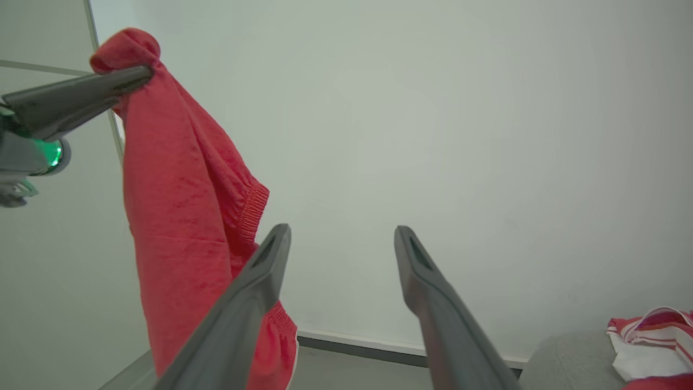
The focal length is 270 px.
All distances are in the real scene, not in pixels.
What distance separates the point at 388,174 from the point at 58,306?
0.86 meters

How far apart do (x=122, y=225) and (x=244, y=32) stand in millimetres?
644

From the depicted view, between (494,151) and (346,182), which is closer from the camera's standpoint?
(494,151)

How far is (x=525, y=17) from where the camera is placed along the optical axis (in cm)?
46.7

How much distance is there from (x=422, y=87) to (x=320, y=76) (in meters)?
0.24

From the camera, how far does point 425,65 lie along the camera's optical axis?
0.55 meters

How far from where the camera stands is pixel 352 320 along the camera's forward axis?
2.624 feet

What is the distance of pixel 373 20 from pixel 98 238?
2.910ft

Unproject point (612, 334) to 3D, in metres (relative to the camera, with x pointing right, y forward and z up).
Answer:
(0.378, 0.353, -0.169)

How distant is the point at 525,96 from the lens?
0.50m

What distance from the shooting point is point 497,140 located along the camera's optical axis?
54.1 centimetres

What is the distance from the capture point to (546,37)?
0.47 meters

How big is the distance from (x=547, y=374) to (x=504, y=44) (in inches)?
22.25

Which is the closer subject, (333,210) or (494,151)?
(494,151)

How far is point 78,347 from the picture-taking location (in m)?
0.64

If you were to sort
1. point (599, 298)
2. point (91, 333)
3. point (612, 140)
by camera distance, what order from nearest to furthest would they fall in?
point (612, 140)
point (599, 298)
point (91, 333)

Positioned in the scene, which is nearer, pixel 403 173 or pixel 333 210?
pixel 403 173

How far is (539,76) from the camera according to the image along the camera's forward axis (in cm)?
48.6

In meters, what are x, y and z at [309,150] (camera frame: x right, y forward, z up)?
(-0.091, 0.689, 0.168)

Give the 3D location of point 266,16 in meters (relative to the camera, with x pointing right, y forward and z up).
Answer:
(-0.185, 0.619, 0.473)

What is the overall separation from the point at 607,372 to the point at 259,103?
0.83m

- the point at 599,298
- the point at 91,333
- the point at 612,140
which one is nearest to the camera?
the point at 612,140

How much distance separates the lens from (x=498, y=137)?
1.770ft
